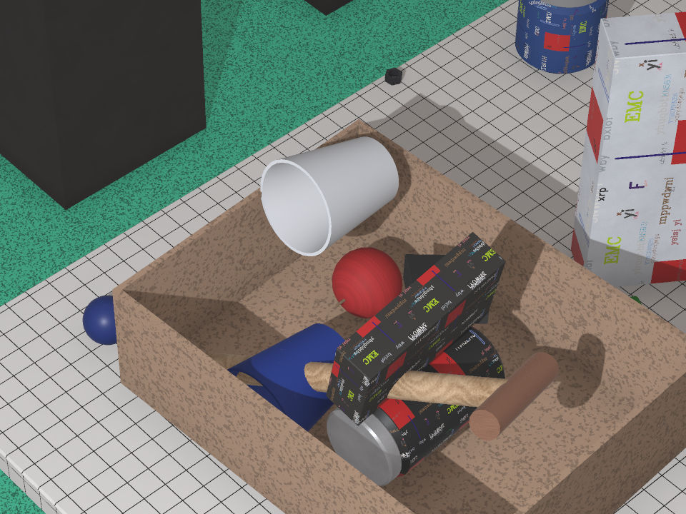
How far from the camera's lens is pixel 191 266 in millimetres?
1873

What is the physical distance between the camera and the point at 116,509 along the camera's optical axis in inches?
70.90

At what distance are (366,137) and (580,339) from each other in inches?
10.21

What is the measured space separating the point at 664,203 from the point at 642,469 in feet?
0.83

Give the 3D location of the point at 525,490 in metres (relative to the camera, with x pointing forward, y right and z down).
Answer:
(1.817, 0.154, 0.197)

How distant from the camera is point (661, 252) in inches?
77.16

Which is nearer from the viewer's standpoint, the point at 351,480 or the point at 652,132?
the point at 351,480

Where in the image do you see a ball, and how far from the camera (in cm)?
(101, 320), 189.7 cm

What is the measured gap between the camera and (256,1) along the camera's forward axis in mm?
3570

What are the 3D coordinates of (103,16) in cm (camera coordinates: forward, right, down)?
(303.5, -33.6, -33.9)

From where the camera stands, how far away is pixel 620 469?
5.781ft

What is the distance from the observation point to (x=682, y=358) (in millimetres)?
1796

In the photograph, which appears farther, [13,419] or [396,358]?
[13,419]

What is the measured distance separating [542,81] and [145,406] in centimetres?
57.3

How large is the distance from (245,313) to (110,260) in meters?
0.14

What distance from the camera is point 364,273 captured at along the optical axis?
1.91 meters

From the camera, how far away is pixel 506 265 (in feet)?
6.26

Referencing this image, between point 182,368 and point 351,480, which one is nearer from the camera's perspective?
point 351,480

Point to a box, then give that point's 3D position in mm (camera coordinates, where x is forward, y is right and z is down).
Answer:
(414, 328), at (1715, 57, 57)
